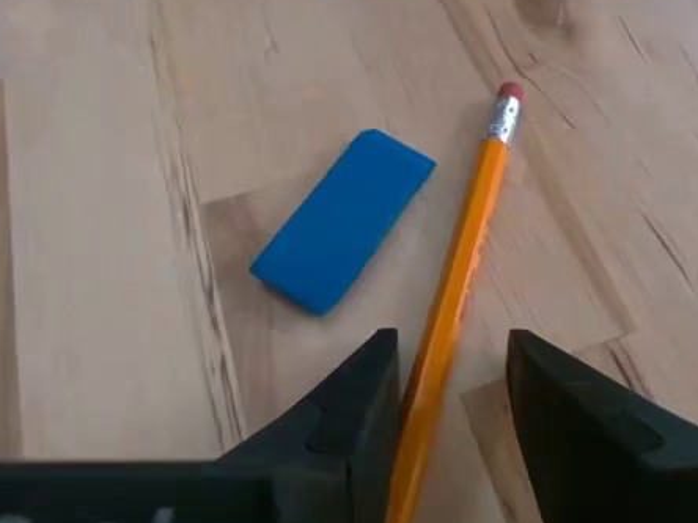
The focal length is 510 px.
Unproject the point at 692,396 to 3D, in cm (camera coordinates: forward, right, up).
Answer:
(10.0, 7.3, -2.9)

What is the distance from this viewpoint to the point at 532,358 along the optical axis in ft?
0.28

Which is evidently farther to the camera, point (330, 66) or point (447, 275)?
point (330, 66)

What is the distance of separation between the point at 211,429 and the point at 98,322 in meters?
0.04

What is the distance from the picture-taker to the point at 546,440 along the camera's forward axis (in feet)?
0.26

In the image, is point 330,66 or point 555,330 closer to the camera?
point 555,330

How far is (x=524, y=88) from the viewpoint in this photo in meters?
0.13

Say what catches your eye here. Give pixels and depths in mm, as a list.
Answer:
- orange pencil (458, 269): 110 mm

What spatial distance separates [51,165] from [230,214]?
1.83 inches

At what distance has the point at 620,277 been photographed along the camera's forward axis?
111mm

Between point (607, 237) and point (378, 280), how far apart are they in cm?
5.6

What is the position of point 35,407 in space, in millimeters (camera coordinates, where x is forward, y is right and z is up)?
(110, -62, -29)

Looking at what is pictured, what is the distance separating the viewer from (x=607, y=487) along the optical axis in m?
0.06

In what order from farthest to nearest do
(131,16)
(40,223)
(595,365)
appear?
(131,16), (40,223), (595,365)

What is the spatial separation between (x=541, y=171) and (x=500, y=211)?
1.6cm

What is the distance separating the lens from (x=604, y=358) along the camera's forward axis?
104 mm

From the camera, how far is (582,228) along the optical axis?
11.6 centimetres

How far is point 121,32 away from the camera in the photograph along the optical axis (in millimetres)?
148
